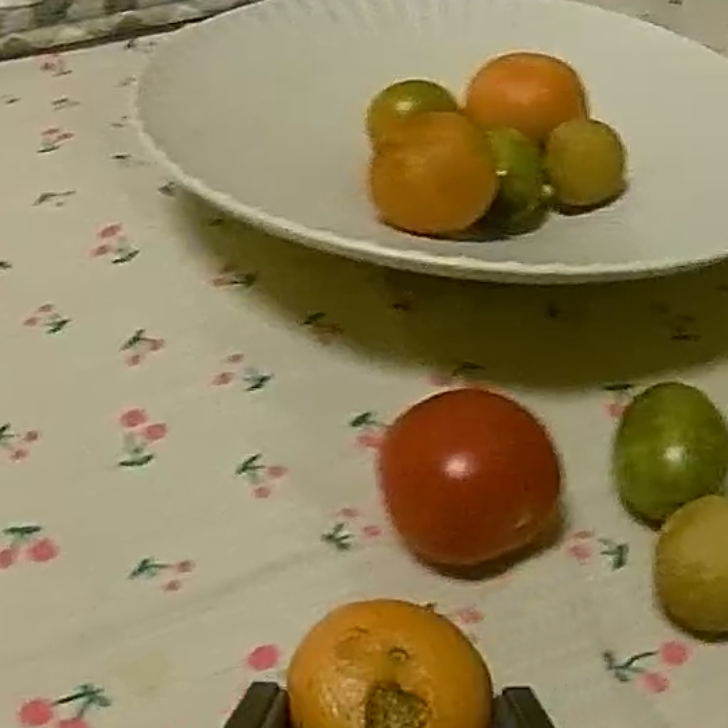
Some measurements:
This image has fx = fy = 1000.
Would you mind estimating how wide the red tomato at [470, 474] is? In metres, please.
Probably around 0.036 m.
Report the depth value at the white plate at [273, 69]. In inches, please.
Close to 12.8 in.
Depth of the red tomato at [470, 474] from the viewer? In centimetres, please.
Roughly 19.4 cm.
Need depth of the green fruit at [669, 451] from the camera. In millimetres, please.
Roughly 209 mm from the viewpoint.
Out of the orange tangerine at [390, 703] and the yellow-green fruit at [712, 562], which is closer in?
The orange tangerine is closer.
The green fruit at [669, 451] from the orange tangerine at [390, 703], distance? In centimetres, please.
roughly 9.5 cm
